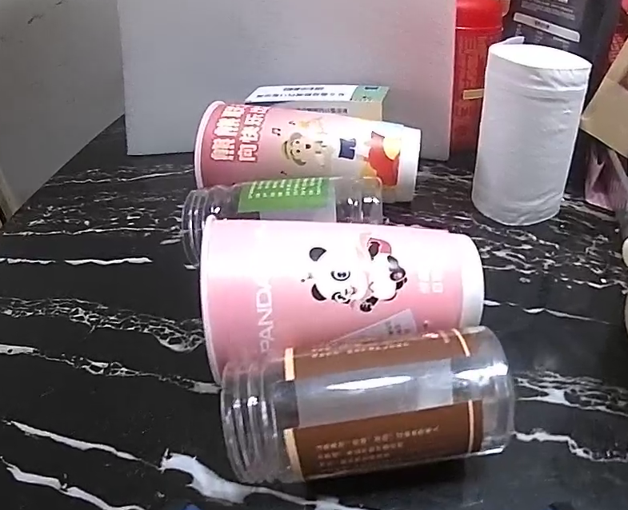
**Which has the lower depth value, the spot at pixel column 205, row 499 or the spot at pixel column 502, row 382?**
The spot at pixel column 502, row 382

**I'd like to know how much farther the spot at pixel column 351, row 95 is than the spot at pixel column 469, row 494 from where the camera is. I need it in cm.**
20.6 centimeters

**What's the z-distance of the spot at pixel column 442, row 447 from the camera in cm?**
18.7 centimeters

**How far away does the spot at pixel column 354, row 142 sit from the point where this was shot in cm?**
36.1 centimeters

